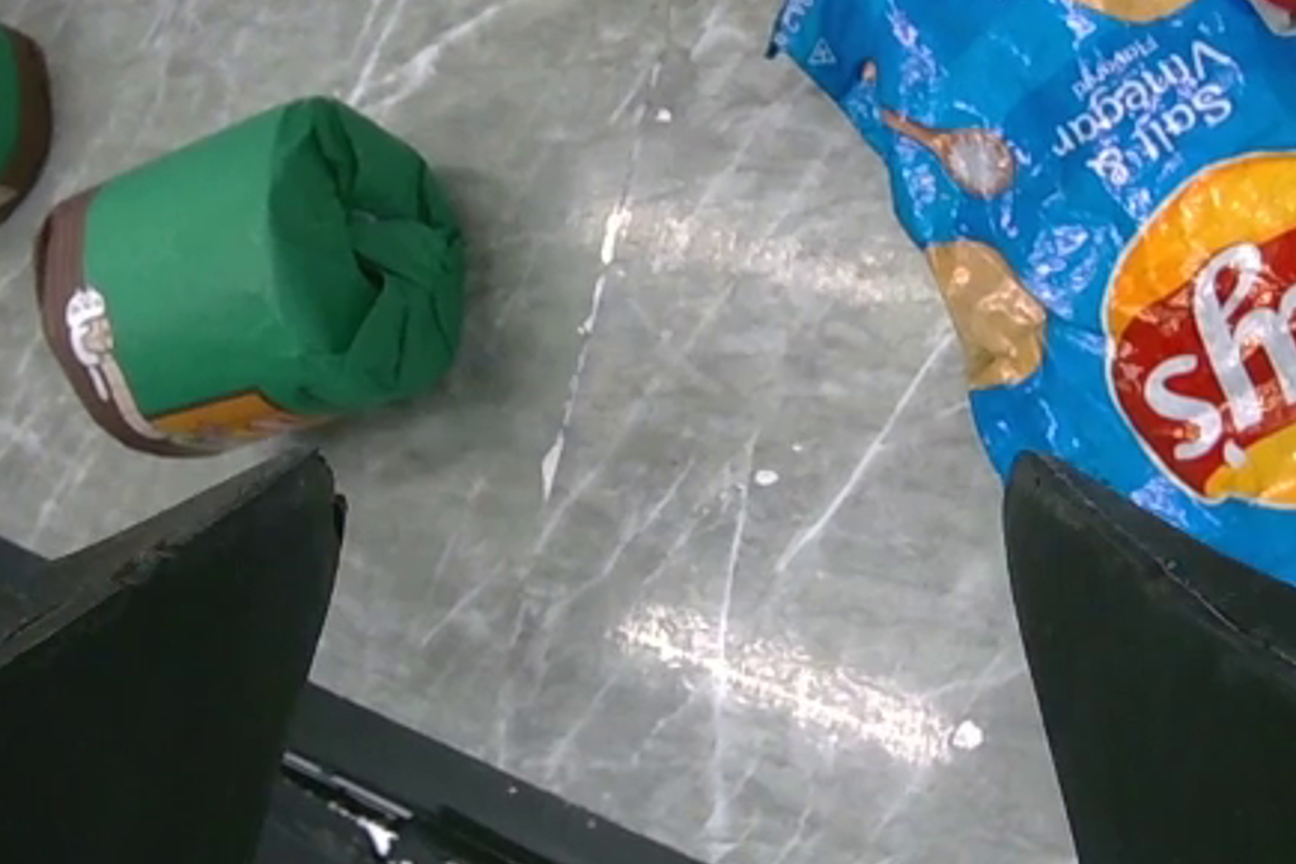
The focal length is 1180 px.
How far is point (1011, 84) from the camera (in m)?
0.351
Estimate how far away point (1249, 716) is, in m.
0.082
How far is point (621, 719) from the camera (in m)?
0.422
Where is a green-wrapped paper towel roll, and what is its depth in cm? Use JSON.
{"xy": [263, 281], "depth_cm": 38.3}
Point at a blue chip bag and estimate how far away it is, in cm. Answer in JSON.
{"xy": [1270, 266], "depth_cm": 31.6}
